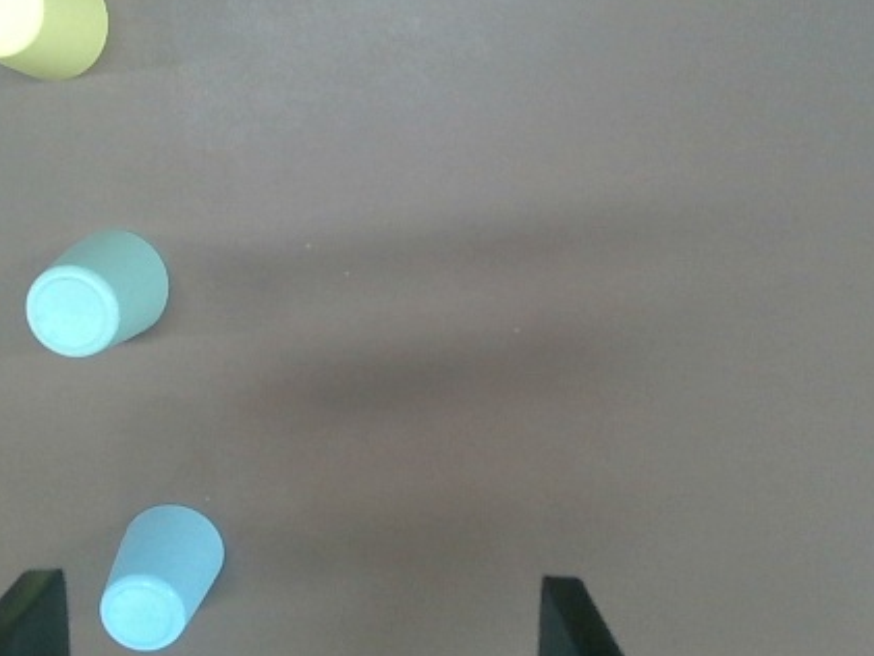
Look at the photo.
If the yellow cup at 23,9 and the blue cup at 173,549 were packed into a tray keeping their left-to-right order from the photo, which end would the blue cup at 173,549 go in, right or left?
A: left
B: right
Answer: B
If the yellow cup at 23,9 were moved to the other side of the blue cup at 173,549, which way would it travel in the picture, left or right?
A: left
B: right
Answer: B
